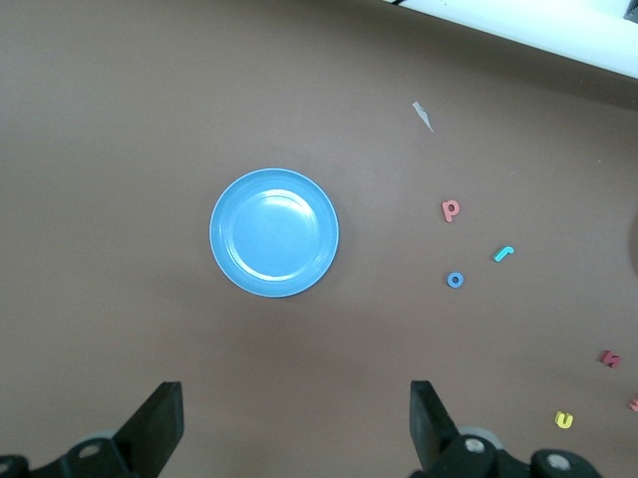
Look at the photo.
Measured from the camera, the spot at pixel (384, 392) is 25.0 inches away.
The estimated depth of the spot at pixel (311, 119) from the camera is 23.8 inches.
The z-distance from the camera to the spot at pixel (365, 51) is 23.5 inches.
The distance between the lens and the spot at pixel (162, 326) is 24.6 inches.
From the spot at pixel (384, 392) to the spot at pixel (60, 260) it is 22.3 inches.
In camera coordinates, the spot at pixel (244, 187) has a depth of 23.4 inches.
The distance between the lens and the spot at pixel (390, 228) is 24.3 inches.
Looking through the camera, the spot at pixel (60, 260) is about 24.2 inches away.
